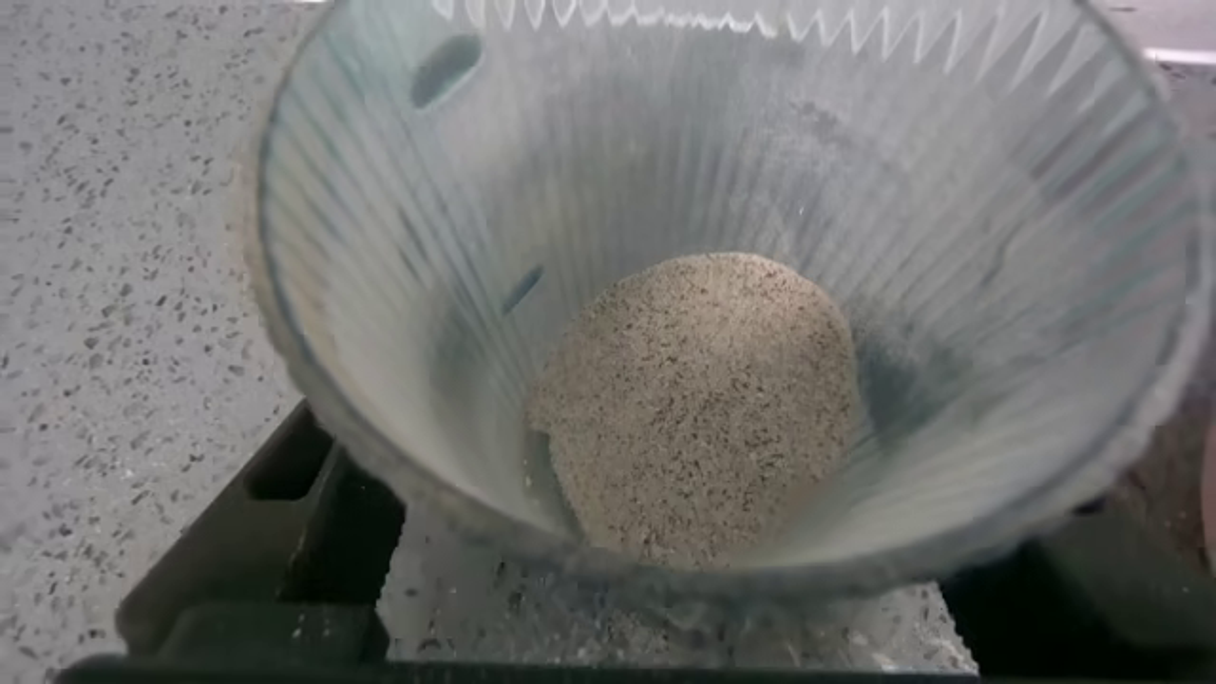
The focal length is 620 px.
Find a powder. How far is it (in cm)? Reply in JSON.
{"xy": [694, 396], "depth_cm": 15.3}
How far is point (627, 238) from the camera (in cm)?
16.4
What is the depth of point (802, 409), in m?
0.150
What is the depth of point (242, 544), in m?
0.072
